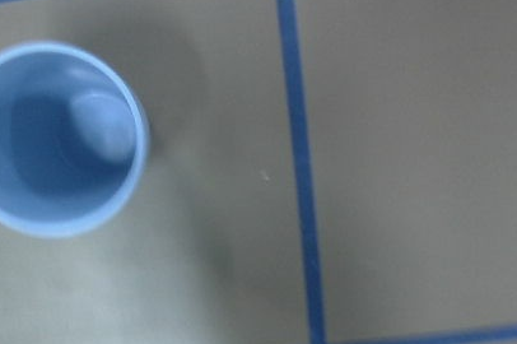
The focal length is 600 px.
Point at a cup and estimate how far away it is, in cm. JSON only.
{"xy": [49, 128], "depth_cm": 34.2}
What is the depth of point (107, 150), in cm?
34.9
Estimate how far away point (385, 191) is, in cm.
34.7
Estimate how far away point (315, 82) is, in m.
0.336
